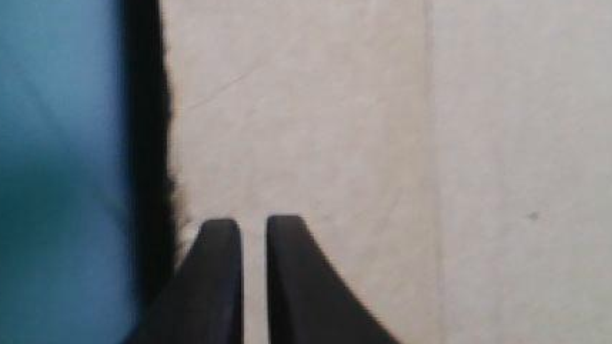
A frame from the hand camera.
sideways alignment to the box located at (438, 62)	6.8 centimetres right
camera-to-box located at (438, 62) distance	25.3 centimetres
